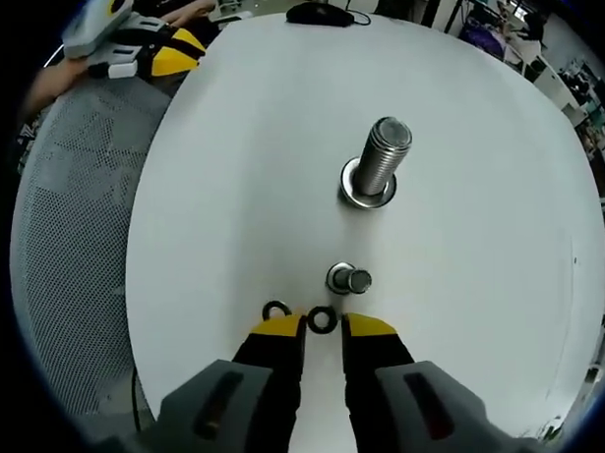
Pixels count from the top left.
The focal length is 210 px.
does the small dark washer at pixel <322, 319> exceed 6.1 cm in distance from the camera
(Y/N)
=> Y
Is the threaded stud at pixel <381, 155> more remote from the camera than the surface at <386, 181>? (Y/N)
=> N
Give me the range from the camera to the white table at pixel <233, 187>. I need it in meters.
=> 0.155 m
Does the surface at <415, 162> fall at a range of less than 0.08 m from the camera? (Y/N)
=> N
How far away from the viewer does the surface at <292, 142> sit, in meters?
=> 0.160 m
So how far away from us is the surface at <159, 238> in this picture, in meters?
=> 0.151 m
